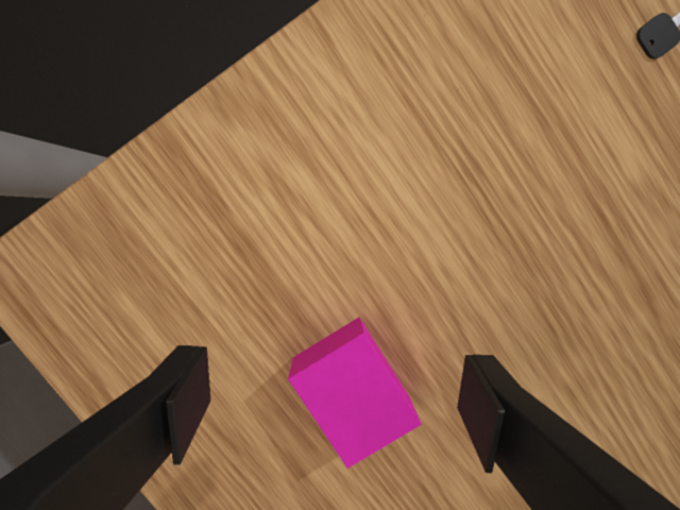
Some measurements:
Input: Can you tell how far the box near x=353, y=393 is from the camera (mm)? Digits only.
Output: 265
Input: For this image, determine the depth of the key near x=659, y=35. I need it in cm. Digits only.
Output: 28.3
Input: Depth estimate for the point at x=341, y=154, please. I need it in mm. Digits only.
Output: 289
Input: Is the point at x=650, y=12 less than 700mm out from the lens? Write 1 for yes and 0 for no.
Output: 1
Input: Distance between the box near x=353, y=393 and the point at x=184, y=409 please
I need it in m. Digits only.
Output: 0.163
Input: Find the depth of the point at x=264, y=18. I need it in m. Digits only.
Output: 0.885
